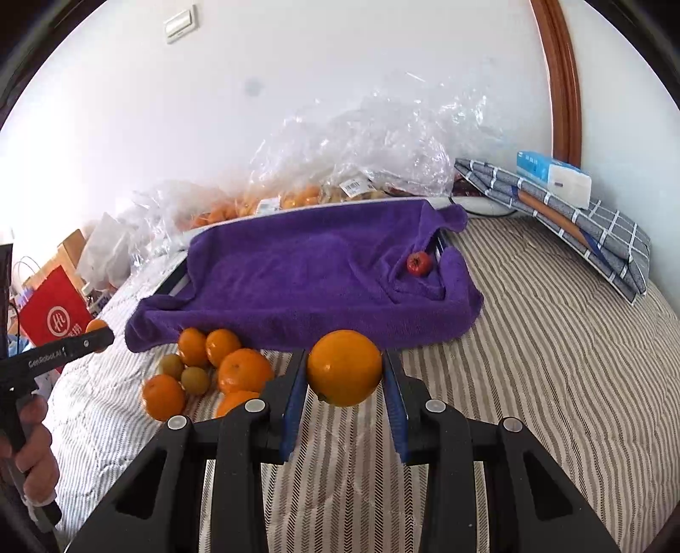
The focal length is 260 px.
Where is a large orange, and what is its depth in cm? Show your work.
Position in the image: (343, 363)
Endpoints: (317, 341), (370, 394)
Apparent span = sqrt((370 - 317)**2 + (394 - 341)**2) = 75 px
Physical span ~ 3.2 cm
Distance from the camera = focal length * physical span / apparent span = 260 * 3.2 / 75 = 11.1 cm
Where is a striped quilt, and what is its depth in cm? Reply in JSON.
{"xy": [556, 352], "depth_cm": 15.3}
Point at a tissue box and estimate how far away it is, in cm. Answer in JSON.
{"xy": [546, 177], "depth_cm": 27.0}
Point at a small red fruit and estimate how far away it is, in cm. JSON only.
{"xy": [419, 263], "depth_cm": 23.2}
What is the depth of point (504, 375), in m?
0.154
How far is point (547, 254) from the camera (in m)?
0.250
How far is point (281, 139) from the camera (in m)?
0.430
